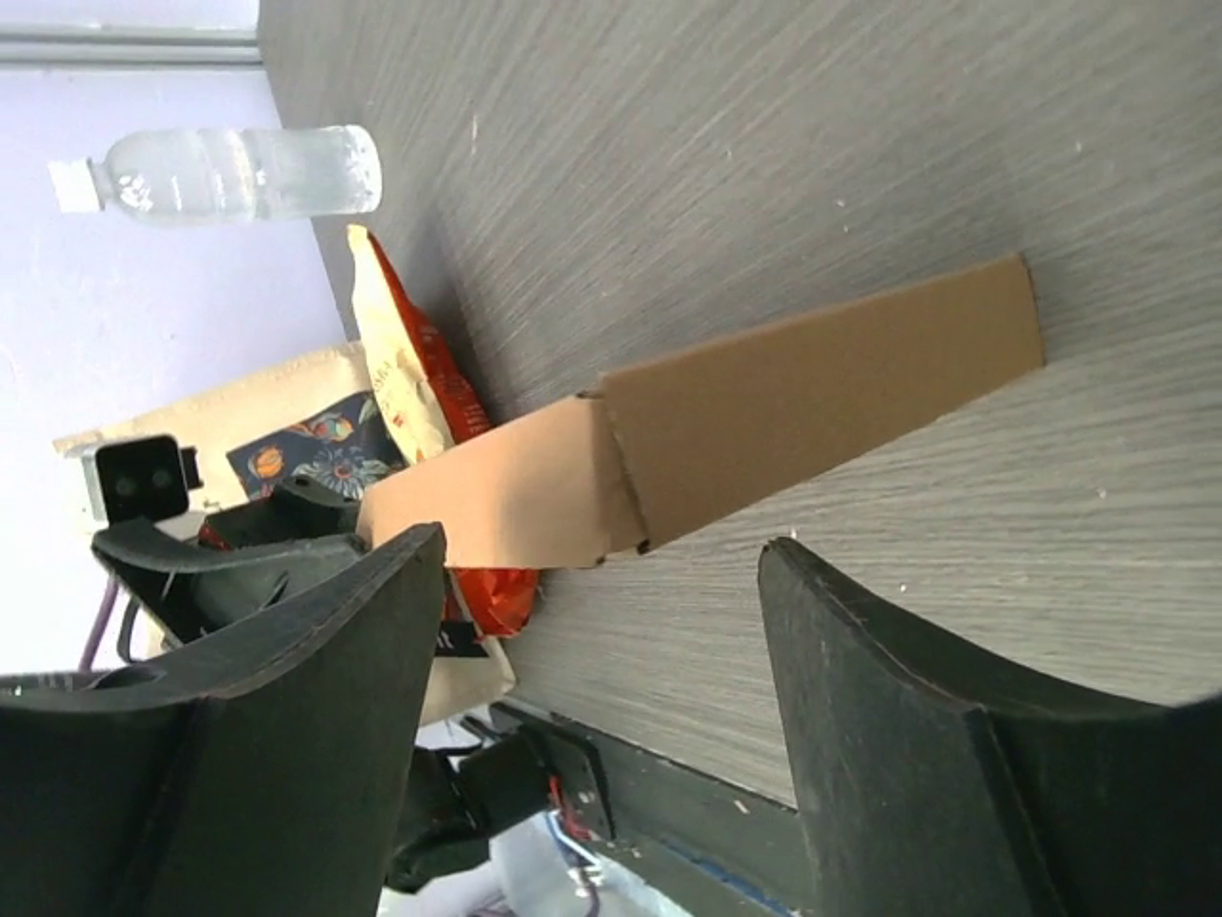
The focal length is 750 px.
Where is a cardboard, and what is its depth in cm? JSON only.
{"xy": [694, 434], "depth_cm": 13.5}
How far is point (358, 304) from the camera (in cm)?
51.0
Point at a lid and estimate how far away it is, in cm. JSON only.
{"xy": [69, 176], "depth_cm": 47.3}
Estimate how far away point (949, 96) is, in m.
0.193
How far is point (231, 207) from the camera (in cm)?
52.2
